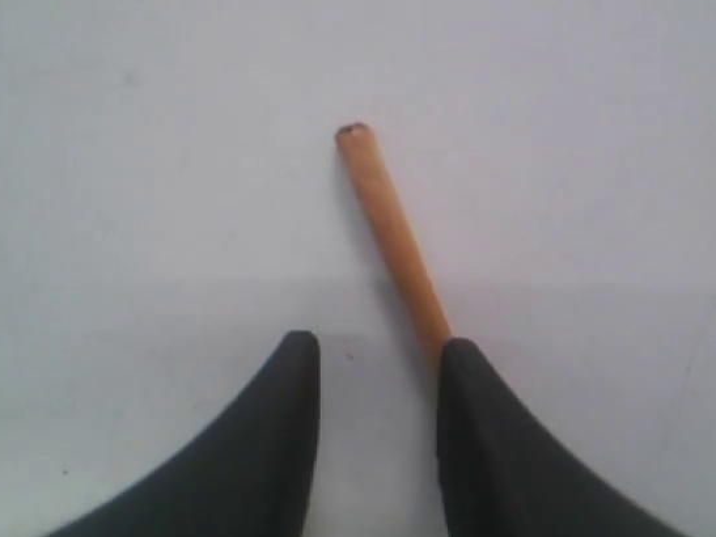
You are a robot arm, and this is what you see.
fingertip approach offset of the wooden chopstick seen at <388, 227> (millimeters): 19
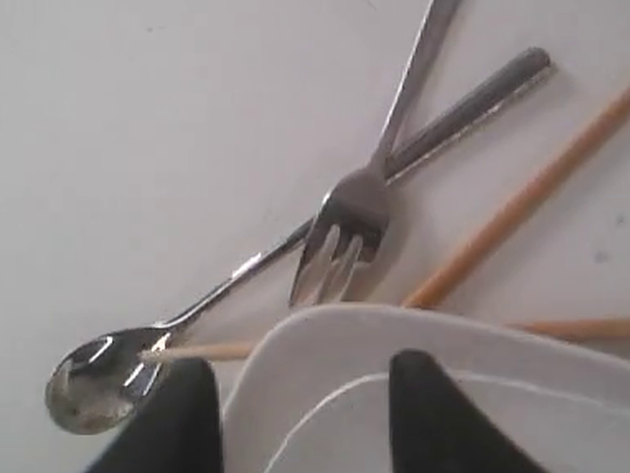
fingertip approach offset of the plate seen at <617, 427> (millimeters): 121
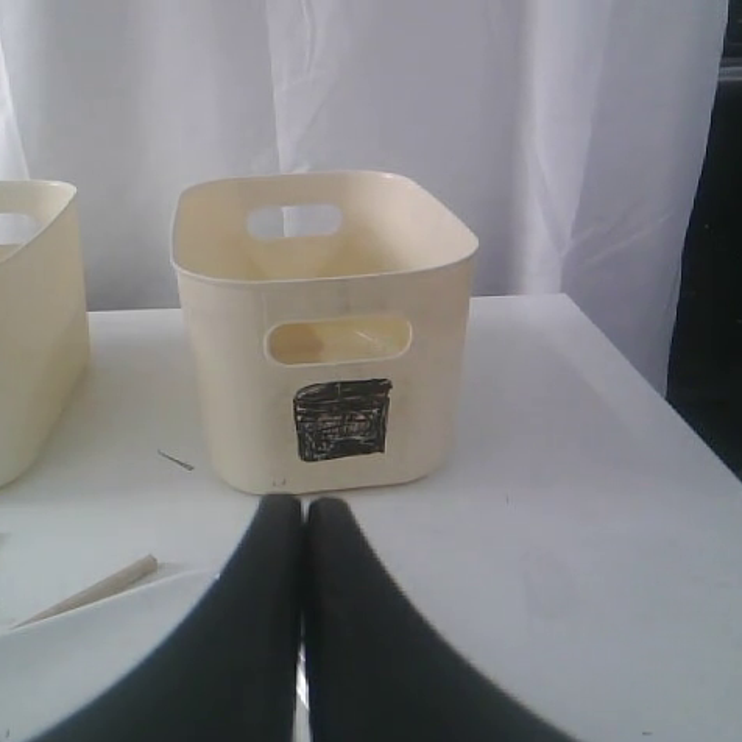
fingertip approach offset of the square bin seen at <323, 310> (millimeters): 261
